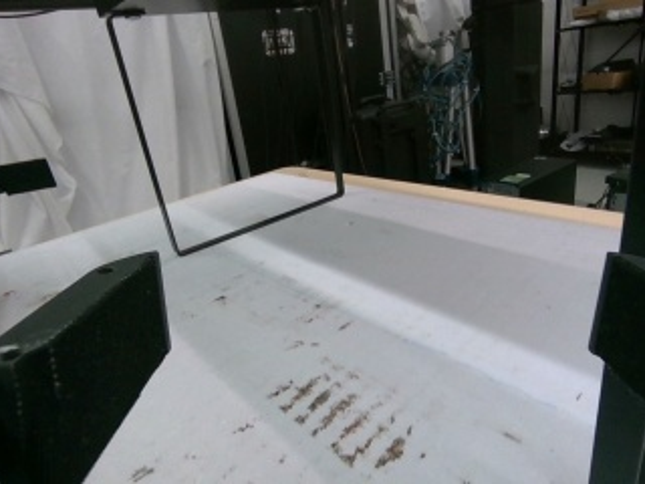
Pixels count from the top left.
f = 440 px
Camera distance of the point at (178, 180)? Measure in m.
1.851 m.
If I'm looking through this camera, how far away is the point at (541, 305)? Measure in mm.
251 mm.
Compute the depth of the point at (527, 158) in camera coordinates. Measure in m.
2.357 m.
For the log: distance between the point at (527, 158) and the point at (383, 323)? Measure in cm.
241.6 cm.
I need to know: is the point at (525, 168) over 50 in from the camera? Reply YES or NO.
YES.
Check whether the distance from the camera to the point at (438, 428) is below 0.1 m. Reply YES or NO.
NO.
